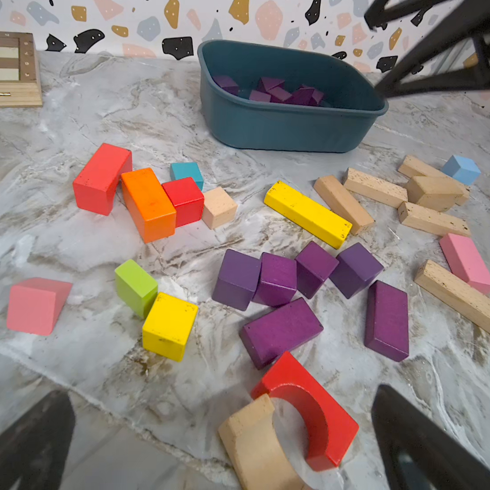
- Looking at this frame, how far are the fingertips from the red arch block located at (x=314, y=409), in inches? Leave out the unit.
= 4.7
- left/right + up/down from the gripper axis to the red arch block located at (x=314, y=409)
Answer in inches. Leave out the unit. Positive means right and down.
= [2.2, 3.4]
